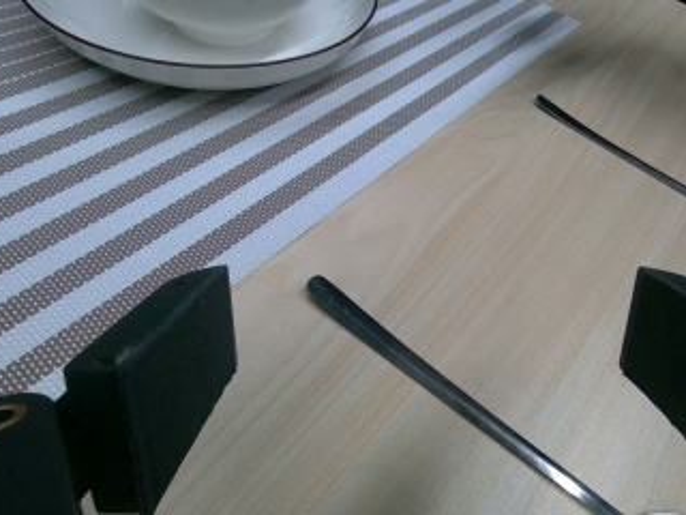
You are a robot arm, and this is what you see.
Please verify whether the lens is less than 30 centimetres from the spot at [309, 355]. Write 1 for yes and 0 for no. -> 1
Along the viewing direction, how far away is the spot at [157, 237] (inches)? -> Depth: 7.5 inches.
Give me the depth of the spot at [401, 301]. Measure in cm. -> Close to 18.4 centimetres.
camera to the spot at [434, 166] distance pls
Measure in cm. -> Somewhere near 23.3 centimetres.
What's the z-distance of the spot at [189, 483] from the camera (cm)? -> Roughly 14.0 centimetres from the viewpoint.
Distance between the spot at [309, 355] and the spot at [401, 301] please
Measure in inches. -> About 1.7 inches, straight-line.
